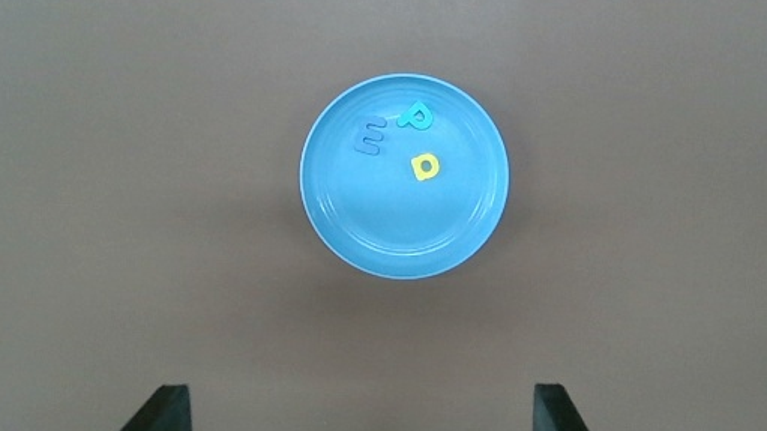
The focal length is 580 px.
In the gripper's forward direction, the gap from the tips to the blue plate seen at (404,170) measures forty centimetres.
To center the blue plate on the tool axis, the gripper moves one centimetre to the right and three centimetres up.
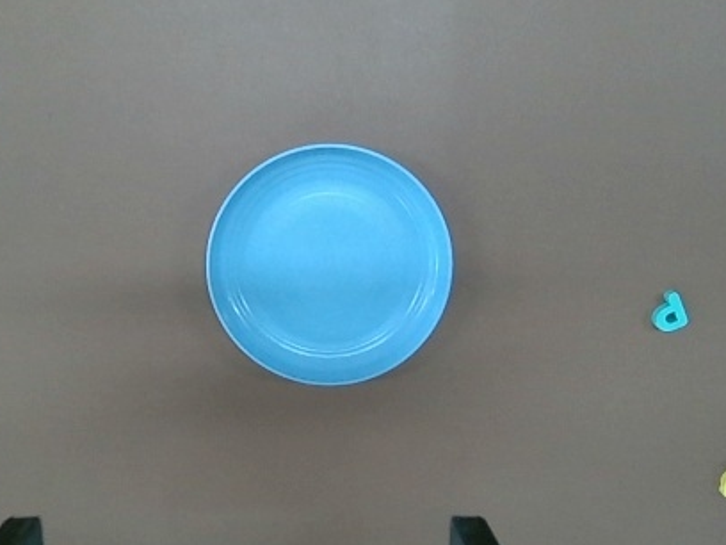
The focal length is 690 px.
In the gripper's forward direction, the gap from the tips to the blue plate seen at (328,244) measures forty-one centimetres.
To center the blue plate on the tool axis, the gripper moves four centimetres to the right and five centimetres up.
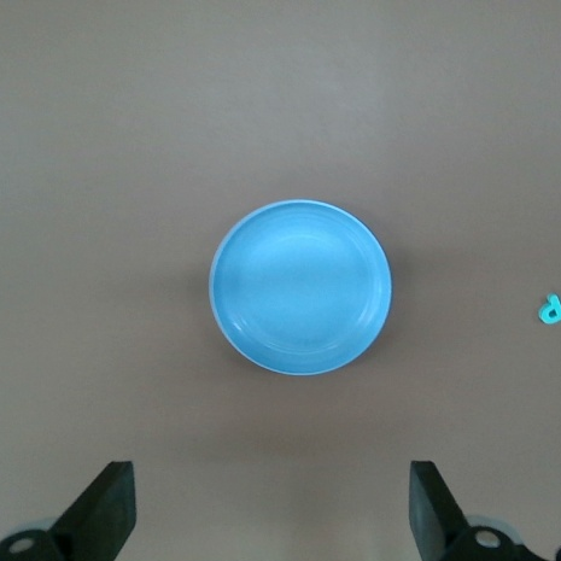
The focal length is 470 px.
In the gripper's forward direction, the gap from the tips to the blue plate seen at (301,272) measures thirty-six centimetres.
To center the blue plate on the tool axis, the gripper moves one centimetre to the right and six centimetres up.
